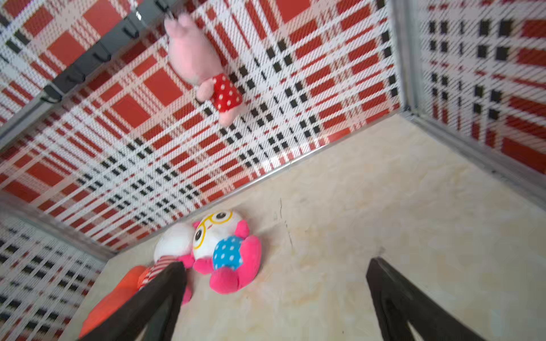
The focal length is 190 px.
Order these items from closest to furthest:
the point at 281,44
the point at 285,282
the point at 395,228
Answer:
the point at 395,228
the point at 285,282
the point at 281,44

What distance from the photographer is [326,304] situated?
29.2cm

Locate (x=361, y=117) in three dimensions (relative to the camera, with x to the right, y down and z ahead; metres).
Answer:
(0.255, -0.138, 0.562)

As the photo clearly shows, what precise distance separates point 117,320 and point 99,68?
0.54 metres

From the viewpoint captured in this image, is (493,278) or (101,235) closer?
(493,278)

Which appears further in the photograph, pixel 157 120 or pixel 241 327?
pixel 157 120

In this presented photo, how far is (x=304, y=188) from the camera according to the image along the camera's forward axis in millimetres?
488

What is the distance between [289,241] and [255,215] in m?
0.14

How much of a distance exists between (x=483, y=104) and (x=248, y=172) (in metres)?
0.59

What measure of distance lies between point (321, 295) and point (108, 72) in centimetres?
63.6

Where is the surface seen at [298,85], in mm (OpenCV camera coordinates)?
(65, -206, 517)

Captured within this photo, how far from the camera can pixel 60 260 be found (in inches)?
26.34

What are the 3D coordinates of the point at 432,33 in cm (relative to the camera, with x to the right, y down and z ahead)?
(32.8, -26.1, 39.6)

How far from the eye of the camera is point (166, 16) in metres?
0.38

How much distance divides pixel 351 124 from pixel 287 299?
1.514 feet

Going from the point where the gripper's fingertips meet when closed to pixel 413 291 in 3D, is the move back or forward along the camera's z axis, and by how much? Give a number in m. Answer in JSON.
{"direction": "back", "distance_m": 0.025}

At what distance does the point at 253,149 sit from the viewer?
61.8 centimetres

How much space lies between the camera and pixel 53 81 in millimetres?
419

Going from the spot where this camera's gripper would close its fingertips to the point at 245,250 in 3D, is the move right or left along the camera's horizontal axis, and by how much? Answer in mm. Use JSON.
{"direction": "left", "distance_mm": 54}

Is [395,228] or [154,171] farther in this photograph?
[154,171]

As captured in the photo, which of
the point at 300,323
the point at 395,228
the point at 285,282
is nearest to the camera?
the point at 300,323

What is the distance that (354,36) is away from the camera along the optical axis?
458 millimetres

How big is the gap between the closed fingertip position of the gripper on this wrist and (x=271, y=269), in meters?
0.31

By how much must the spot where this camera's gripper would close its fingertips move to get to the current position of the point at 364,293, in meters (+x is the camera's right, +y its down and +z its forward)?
(0.129, 0.120, 0.183)

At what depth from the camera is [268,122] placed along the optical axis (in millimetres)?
572

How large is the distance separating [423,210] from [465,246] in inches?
2.64

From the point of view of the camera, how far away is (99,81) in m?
0.46
